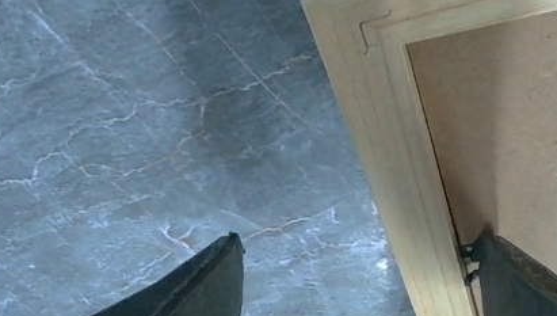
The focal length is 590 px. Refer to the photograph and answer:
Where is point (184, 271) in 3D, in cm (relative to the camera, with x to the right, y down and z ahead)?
(-1.8, 2.3, 12.0)

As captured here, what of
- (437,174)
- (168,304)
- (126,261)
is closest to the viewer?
(168,304)

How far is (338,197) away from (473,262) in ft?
0.128

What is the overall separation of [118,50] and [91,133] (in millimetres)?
27

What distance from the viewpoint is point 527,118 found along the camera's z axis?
0.120 meters

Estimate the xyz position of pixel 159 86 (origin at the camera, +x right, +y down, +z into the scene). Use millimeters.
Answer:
(-26, -16, 141)

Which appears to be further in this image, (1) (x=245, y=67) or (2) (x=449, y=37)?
(1) (x=245, y=67)

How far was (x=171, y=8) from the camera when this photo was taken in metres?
0.128

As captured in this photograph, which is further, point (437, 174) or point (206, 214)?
point (206, 214)

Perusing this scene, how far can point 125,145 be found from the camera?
0.508 feet

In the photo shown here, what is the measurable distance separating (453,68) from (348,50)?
2.3 centimetres

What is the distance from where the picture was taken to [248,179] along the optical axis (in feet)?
0.508

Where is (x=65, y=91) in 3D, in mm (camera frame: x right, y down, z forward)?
(-49, -15, 147)

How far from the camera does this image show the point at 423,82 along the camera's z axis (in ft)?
0.389

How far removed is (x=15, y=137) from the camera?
0.160 meters

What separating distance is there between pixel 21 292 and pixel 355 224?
0.381ft

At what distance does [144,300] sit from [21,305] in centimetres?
12.4

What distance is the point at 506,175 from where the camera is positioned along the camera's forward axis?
0.130 meters

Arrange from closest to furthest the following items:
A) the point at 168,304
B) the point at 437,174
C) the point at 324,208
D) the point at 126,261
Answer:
1. the point at 168,304
2. the point at 437,174
3. the point at 324,208
4. the point at 126,261

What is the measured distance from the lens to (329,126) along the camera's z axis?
13.9 cm

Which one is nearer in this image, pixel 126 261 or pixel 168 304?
pixel 168 304

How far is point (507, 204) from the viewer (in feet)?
0.442

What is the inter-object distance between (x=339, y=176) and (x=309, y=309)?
5.8 centimetres
